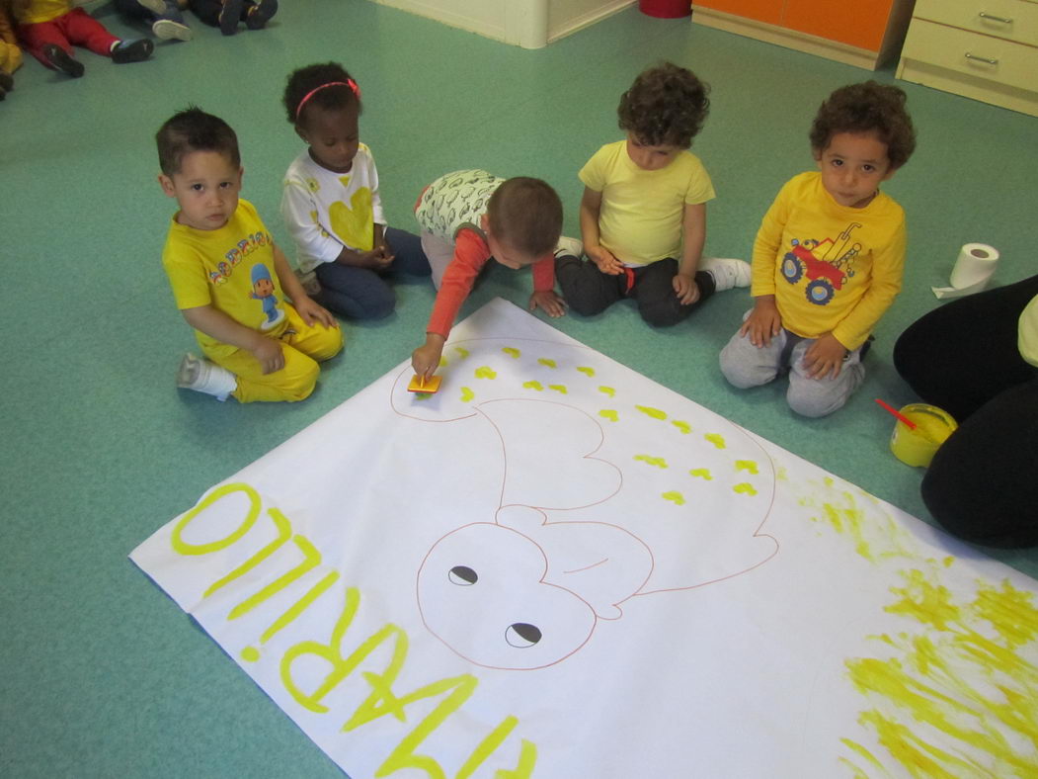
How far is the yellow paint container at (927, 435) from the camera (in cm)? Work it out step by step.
Edge pixels: (937, 407), (897, 459)
True span: about 10.8 cm
Span in the image = sqrt((937 - 897)^2 + (459 - 407)^2) = 66 px
Focal length: about 750 px
Depth = focal length * true span / span in the image = 750 * 10.8 / 66 = 122.7 cm
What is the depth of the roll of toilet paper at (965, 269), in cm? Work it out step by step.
Edge pixels: (984, 243), (943, 300)
True span: about 14.4 cm
Span in the image = sqrt((984 - 943)^2 + (300 - 243)^2) = 70 px
Depth = focal length * true span / span in the image = 750 * 14.4 / 70 = 154.3 cm
